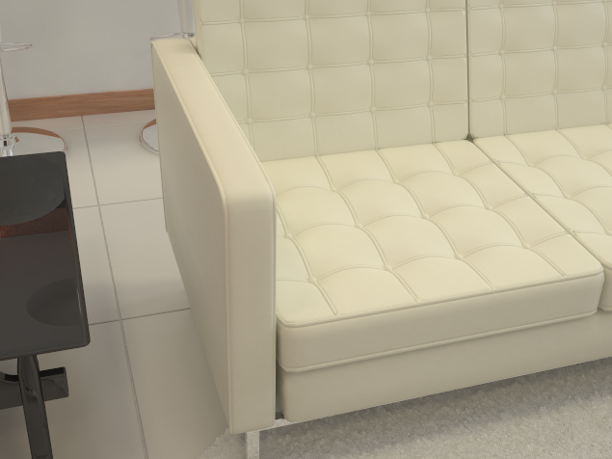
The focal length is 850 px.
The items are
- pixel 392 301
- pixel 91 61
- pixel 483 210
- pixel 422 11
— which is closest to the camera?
pixel 392 301

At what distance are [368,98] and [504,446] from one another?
3.30ft

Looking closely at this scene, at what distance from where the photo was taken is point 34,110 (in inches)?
145

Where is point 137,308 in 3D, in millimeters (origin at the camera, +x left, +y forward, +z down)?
(490, 2531, 227)

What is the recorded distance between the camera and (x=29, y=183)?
2288mm

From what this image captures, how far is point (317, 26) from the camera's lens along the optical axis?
2.32m

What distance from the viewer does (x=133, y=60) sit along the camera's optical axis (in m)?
3.70

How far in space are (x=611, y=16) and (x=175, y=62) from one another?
1.36 metres

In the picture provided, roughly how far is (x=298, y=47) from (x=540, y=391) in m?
1.12

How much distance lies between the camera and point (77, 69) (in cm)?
365

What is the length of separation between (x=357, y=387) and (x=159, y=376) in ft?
2.06

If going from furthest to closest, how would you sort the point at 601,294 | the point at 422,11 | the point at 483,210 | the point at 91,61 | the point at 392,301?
the point at 91,61 > the point at 422,11 > the point at 483,210 > the point at 601,294 > the point at 392,301

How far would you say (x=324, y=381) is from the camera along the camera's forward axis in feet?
6.09

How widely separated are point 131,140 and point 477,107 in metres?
1.60

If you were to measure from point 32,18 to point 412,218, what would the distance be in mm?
2108

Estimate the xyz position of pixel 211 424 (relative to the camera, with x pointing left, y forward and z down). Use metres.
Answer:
(0.23, 2.12, 0.47)

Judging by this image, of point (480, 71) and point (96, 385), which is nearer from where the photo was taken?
point (96, 385)

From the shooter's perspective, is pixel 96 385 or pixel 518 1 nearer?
pixel 96 385

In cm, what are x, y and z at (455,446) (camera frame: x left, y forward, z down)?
(-36, 206, 52)

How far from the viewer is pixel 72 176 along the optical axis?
3242 millimetres

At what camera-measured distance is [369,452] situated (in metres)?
2.03

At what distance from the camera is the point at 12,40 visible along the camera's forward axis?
11.5 ft

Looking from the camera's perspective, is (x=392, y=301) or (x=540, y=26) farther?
(x=540, y=26)
